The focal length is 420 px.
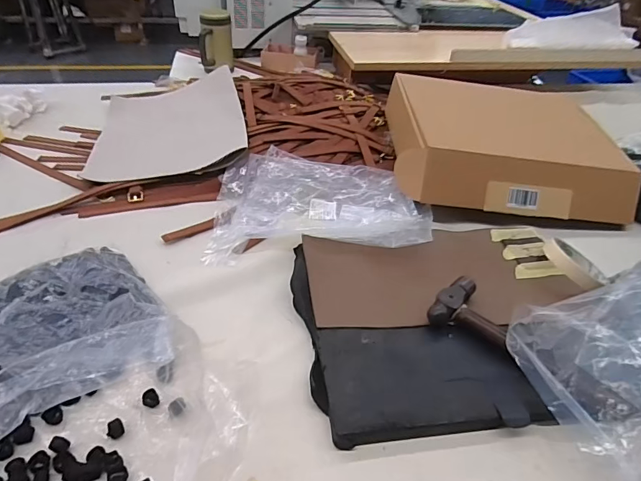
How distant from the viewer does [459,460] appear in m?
0.373

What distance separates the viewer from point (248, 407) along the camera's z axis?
389 millimetres

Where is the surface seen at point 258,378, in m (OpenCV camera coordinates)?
(-0.062, 0.137, 0.414)

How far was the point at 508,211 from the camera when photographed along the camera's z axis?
25.67 inches

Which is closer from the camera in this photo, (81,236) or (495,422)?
(495,422)

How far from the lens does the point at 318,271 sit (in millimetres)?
563

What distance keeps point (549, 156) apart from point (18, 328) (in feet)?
2.743

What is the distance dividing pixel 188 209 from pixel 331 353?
0.315 metres

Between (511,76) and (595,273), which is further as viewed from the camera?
(511,76)

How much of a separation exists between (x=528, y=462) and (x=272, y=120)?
66.4cm

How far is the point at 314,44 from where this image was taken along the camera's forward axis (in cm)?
137.3

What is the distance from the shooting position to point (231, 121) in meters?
0.871

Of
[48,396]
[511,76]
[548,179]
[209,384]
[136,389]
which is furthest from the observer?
[511,76]

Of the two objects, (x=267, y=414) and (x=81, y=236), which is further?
(x=81, y=236)

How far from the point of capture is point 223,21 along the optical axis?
112.0cm

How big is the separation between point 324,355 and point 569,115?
65.1 cm

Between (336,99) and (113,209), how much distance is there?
49.7 cm

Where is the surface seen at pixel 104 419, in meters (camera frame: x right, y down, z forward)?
(-0.197, 0.164, 0.377)

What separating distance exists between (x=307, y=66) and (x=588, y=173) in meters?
0.813

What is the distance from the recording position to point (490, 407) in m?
0.398

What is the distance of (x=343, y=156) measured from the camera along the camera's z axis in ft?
2.460

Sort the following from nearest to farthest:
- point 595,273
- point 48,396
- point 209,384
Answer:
point 48,396, point 209,384, point 595,273

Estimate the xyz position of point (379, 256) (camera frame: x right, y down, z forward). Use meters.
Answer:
(0.080, 0.022, 0.576)
